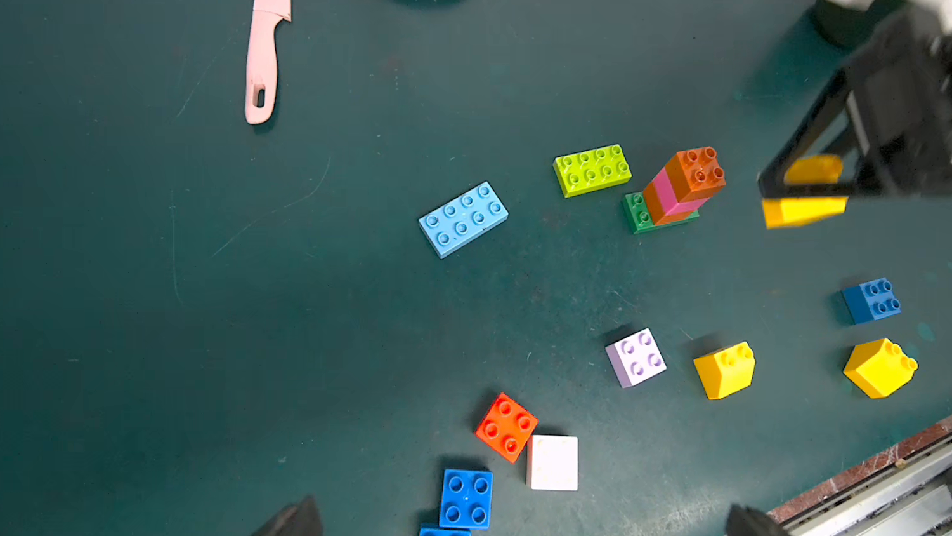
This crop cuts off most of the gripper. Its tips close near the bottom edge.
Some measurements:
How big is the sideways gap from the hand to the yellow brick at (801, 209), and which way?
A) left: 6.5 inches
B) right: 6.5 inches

B)

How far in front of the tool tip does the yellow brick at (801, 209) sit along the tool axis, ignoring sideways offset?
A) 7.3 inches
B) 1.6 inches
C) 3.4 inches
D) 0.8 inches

A)

